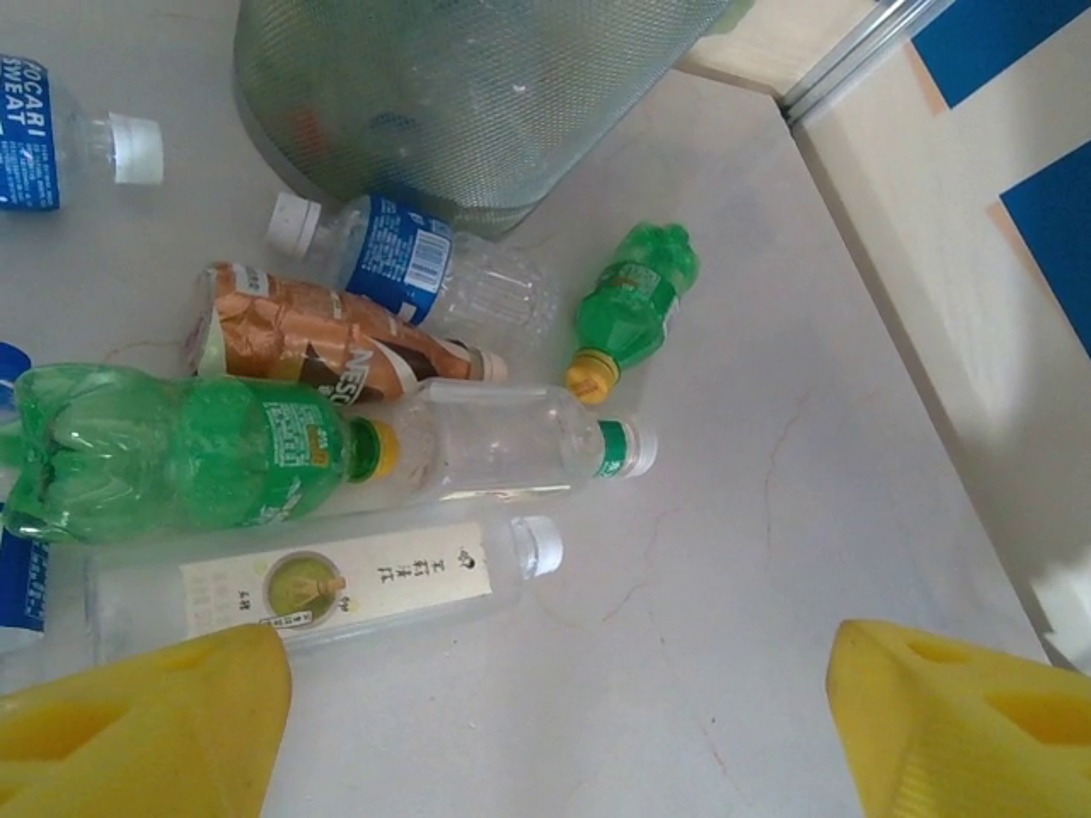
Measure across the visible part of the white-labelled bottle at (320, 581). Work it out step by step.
Physical span ≈ 20.0 cm
Opposite edges: (88, 614), (561, 548)
Span in the image = √((561 - 88)² + (614 - 548)²) = 478 px
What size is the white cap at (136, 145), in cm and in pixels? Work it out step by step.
Physical span ≈ 2.9 cm
Opposite edges: (136, 118), (136, 183)
Span in the image = 183 - 118 = 65 px
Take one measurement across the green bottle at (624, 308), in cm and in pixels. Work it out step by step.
Physical span ≈ 5.3 cm
Opposite edges: (596, 290), (664, 335)
Span in the image = √((664 - 596)² + (335 - 290)²) = 82 px
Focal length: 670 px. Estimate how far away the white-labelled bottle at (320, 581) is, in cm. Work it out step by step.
Distance from the camera = focal length · physical span / span in the image = 670 · 20.0 / 478 = 28.0 cm
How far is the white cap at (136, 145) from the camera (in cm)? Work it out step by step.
Distance from the camera = focal length · physical span / span in the image = 670 · 2.9 / 65 = 29.9 cm
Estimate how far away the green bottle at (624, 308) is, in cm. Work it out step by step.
Distance from the camera = focal length · physical span / span in the image = 670 · 5.3 / 82 = 43.3 cm
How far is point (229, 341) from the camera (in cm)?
28.1
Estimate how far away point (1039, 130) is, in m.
0.656
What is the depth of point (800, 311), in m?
0.639
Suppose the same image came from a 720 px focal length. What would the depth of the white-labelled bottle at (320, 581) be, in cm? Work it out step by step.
Distance from the camera = focal length · physical span / span in the image = 720 · 20.0 / 478 = 30.1 cm
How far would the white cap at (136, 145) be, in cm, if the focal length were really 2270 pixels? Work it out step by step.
Distance from the camera = focal length · physical span / span in the image = 2270 · 2.9 / 65 = 101.3 cm
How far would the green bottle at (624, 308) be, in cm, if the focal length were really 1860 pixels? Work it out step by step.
Distance from the camera = focal length · physical span / span in the image = 1860 · 5.3 / 82 = 120.2 cm
